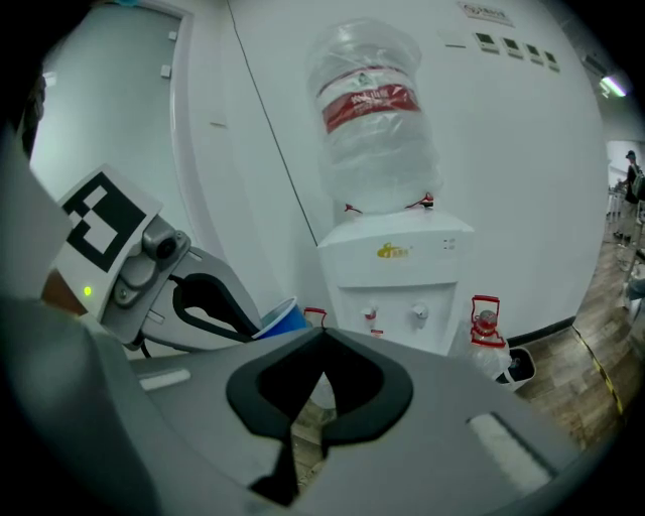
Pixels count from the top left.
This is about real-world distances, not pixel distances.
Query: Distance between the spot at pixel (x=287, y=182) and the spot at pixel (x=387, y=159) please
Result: 42.7 cm.
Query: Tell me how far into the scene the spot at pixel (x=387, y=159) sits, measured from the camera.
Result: 23.7 cm.
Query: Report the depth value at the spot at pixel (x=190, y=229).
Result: 46.7 cm.
